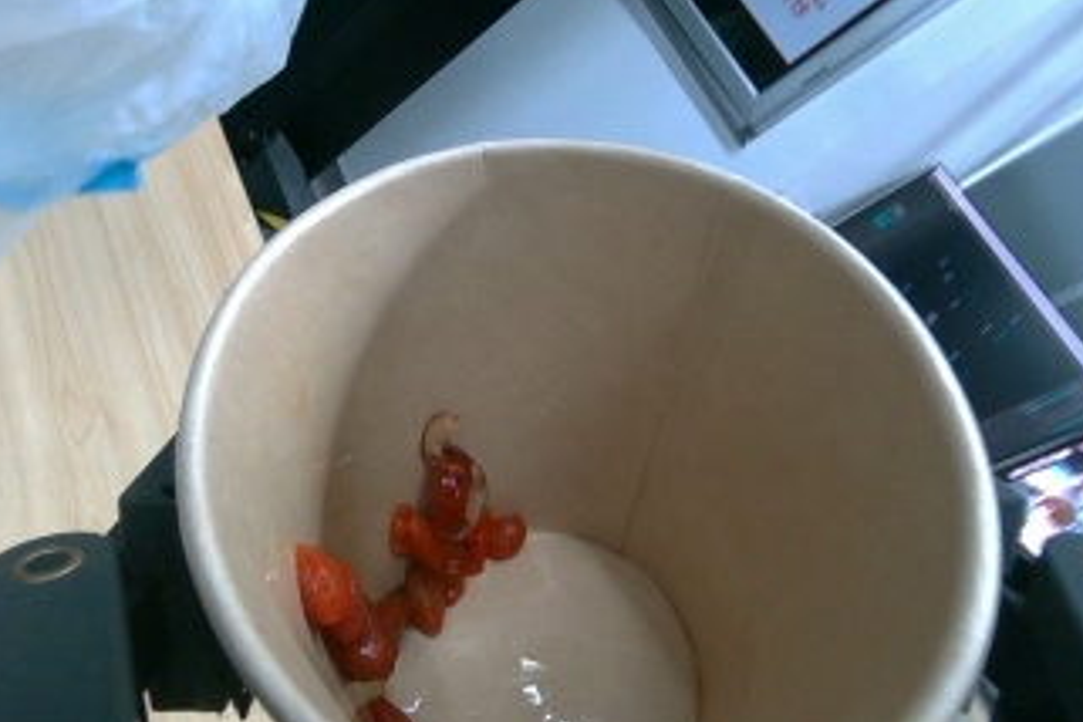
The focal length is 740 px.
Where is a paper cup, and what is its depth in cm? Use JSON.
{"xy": [585, 450], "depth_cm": 13.7}
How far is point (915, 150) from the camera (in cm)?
144.8
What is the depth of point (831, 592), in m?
0.08
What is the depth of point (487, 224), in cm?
10.1
